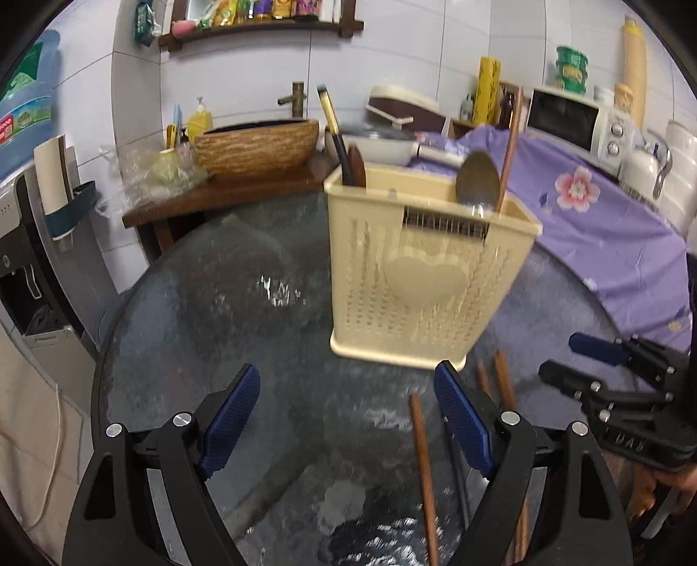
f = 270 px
Distance from point (407, 502) to point (454, 89) in mm? A rough figure will do. Use a full sentence. The distance separating point (454, 89) and point (407, 502) is roughly 1446 mm.
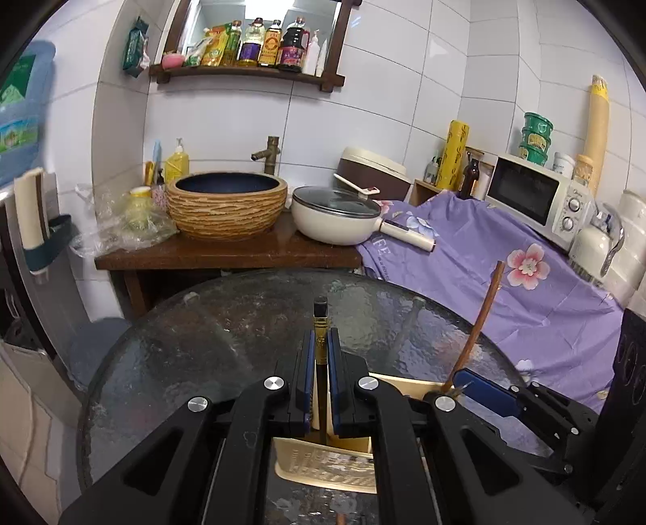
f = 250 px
Distance from point (395, 76) to point (441, 365) in mm? A rough figure will do. Use a full sentence. The distance separating point (441, 365) and point (395, 76) is roughly 1160 mm.
